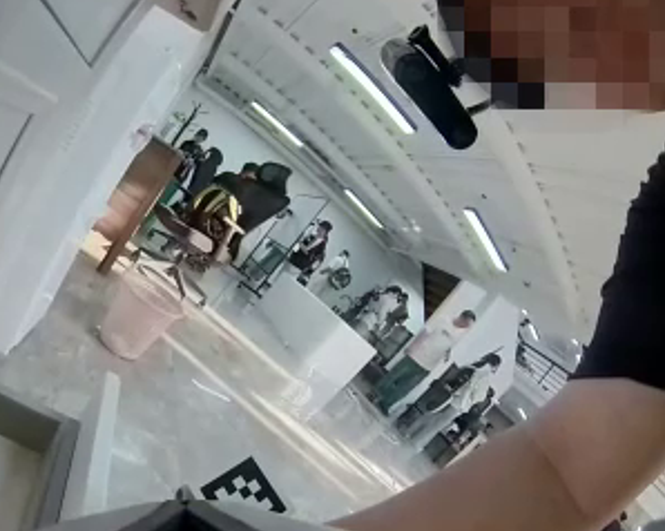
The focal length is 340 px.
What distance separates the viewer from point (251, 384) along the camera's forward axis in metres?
1.77

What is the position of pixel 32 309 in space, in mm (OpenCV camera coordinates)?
(-757, 81, 629)

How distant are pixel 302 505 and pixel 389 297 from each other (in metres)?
5.30

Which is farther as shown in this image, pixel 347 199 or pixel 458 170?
pixel 347 199

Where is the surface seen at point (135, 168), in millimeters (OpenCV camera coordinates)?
(-918, -529, 1475)

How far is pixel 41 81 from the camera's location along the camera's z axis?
0.14 metres

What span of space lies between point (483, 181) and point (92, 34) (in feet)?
16.10

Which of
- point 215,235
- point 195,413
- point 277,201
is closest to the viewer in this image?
point 195,413

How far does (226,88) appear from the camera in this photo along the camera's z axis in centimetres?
578.5

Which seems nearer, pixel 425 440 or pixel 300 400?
pixel 300 400

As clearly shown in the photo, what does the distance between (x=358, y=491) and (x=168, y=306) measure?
137.2 cm

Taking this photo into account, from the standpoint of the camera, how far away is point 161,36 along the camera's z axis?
675 mm

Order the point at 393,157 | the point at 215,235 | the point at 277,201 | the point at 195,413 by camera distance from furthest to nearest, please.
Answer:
the point at 393,157
the point at 277,201
the point at 215,235
the point at 195,413

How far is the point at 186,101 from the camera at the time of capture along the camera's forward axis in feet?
17.85

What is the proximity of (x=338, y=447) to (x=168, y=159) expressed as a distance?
1.92 m

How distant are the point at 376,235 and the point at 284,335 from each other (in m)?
3.69

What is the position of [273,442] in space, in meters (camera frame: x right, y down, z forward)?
(-0.217, 0.781, 1.363)

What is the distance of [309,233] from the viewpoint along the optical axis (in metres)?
5.72

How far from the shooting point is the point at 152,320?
106.2cm

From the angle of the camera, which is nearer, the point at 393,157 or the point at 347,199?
the point at 393,157

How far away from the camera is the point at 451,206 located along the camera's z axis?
5827 millimetres

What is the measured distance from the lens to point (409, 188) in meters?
6.14

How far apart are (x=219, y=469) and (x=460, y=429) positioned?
16.400 feet
